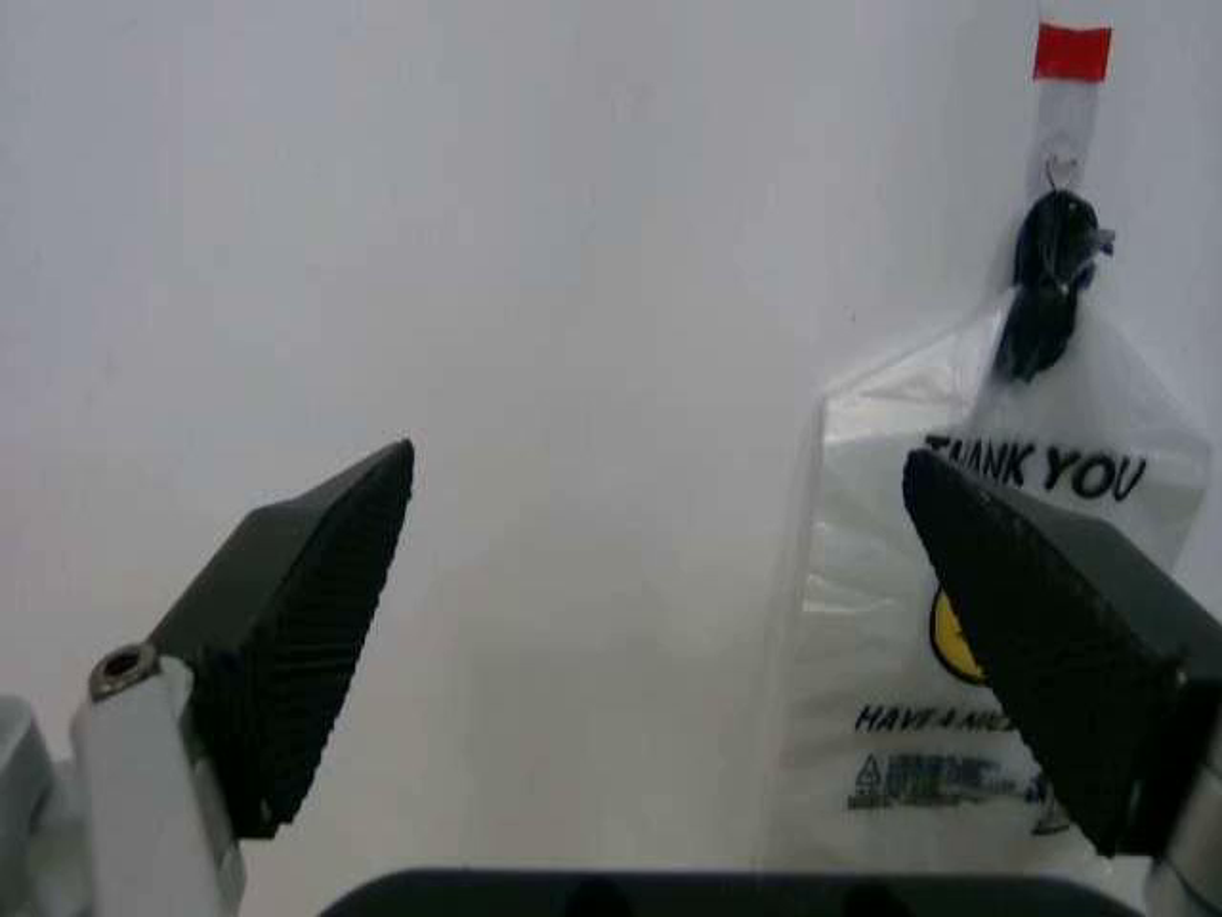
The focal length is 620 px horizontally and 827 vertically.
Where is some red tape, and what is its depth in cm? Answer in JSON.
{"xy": [1066, 52], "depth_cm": 39.9}
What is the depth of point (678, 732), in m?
0.46
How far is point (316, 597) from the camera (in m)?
0.09
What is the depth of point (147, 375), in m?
0.39
